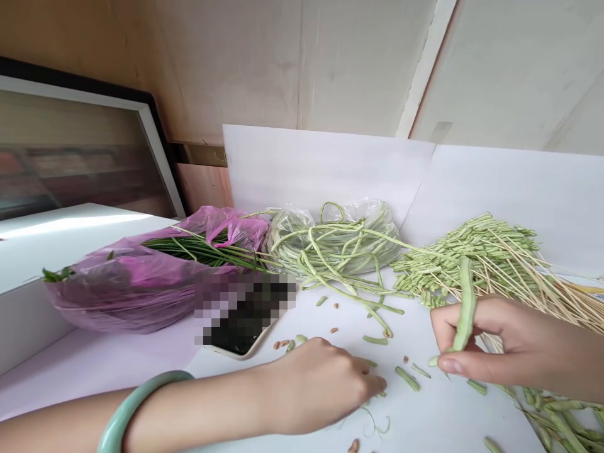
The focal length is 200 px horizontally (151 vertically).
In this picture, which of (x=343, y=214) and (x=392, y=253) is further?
(x=343, y=214)

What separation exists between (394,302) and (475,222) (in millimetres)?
266

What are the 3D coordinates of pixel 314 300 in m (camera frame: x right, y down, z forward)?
(0.024, 0.180, 0.363)

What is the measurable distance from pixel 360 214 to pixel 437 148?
0.26 metres

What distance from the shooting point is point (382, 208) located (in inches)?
18.61

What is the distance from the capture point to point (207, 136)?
1.842 ft

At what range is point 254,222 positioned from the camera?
0.38 meters

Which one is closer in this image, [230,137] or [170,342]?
[170,342]

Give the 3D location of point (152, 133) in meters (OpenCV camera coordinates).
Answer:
(-0.376, -0.315, 0.530)

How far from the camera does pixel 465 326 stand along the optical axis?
127 millimetres

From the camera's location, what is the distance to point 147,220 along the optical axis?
392 mm

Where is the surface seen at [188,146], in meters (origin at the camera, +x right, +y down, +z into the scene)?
(-0.347, -0.331, 0.636)

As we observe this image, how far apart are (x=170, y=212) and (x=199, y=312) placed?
502 mm

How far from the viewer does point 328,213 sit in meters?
0.56

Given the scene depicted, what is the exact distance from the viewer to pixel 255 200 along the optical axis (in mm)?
606

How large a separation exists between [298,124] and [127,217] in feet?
1.46

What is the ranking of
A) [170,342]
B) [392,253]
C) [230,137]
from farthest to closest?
1. [230,137]
2. [392,253]
3. [170,342]

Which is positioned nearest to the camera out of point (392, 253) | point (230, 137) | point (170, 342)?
point (170, 342)

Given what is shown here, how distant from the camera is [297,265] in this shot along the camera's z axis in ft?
1.30

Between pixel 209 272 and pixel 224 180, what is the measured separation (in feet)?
1.40

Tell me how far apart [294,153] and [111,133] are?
1.379ft

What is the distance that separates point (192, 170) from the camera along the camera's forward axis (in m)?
0.63
